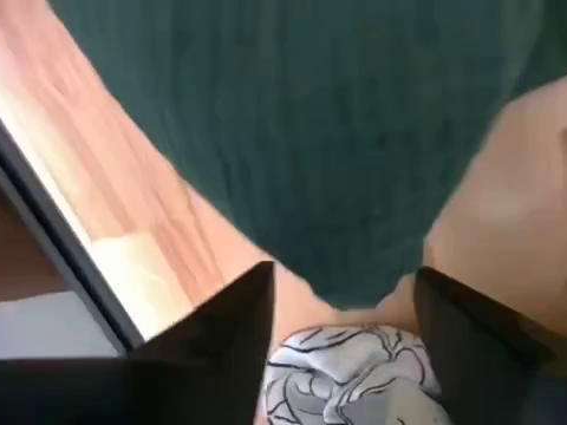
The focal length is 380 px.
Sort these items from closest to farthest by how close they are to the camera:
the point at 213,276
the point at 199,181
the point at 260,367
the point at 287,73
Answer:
1. the point at 260,367
2. the point at 287,73
3. the point at 199,181
4. the point at 213,276

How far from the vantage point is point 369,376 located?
13.4cm

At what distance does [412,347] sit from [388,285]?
25mm

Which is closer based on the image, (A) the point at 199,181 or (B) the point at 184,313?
(A) the point at 199,181

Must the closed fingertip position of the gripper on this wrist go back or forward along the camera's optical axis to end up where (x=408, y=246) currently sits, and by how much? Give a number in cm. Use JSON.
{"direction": "forward", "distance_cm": 2.3}

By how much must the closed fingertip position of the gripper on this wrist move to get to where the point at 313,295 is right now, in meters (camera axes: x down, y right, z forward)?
(0.014, -0.006, 0.043)

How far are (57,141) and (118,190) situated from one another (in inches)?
1.13

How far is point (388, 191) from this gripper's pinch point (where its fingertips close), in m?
0.033

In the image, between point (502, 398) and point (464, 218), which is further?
point (464, 218)

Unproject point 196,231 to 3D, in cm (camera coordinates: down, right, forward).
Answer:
(0.8, -3.4, 15.4)

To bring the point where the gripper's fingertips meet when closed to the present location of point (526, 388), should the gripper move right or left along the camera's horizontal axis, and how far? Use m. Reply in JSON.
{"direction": "right", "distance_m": 0.020}

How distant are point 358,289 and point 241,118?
72 millimetres

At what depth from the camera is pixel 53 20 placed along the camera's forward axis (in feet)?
0.429

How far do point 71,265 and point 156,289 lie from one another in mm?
41

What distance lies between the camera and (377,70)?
10.8 cm

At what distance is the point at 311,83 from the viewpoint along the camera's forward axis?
114 millimetres

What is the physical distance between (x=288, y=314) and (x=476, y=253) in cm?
7.7

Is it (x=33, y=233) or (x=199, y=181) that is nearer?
(x=199, y=181)

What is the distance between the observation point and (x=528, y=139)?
0.110m

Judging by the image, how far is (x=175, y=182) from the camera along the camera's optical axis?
0.481 ft

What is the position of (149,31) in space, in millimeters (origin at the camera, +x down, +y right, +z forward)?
(-55, -41, 119)

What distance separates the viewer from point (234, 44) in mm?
116

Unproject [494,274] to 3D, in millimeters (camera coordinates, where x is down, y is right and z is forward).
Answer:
(22, 75, 131)

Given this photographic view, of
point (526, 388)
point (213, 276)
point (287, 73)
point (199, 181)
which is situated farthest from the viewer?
point (213, 276)

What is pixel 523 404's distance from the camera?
0.058 metres

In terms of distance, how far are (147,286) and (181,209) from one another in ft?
0.149

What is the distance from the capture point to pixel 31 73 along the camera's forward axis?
0.464 feet
